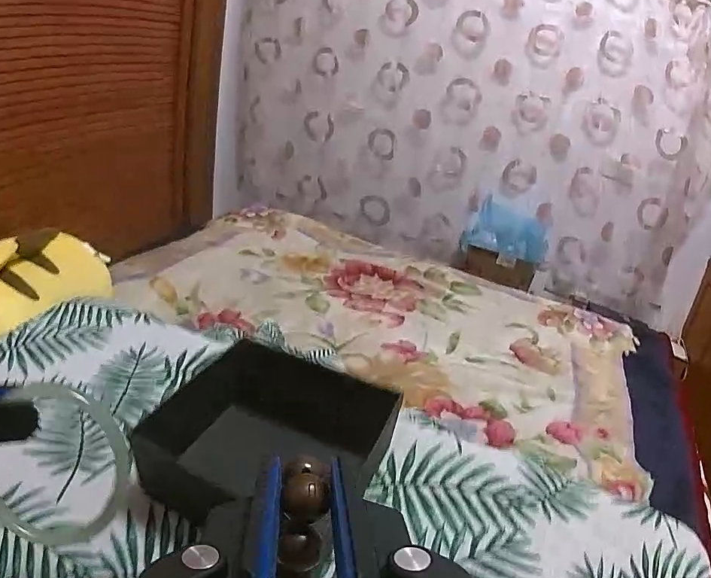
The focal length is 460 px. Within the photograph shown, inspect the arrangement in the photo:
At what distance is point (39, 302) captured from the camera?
627 millimetres

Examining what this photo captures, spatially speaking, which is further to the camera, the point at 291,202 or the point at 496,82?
the point at 291,202

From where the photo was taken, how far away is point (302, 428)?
0.332 metres

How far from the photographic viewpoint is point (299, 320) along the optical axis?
41.02 inches

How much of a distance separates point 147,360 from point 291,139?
2.003 meters

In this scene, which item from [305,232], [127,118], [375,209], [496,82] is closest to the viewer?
[127,118]

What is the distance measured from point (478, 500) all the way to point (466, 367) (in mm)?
694

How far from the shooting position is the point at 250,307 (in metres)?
1.053

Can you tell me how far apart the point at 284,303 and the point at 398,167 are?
123.2 cm

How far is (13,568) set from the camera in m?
0.180

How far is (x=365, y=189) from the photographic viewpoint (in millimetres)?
2197

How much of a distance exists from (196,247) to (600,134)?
5.543ft

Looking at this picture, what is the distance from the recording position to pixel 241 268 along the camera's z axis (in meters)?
1.202

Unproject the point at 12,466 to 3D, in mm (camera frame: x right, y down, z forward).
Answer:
(-244, 120, 245)

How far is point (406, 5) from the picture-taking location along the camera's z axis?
1.808 meters

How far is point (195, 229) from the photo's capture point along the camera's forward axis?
1468mm

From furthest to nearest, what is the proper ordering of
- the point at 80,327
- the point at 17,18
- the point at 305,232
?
1. the point at 305,232
2. the point at 17,18
3. the point at 80,327

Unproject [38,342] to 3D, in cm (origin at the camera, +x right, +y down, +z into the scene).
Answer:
(-31.1, 4.4, 37.9)

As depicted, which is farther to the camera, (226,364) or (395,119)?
(395,119)

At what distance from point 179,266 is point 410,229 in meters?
1.332

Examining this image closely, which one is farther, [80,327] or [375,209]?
[375,209]

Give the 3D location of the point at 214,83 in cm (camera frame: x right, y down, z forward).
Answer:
(-66.7, -104.7, 207.7)

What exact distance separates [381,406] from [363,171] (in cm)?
197.0
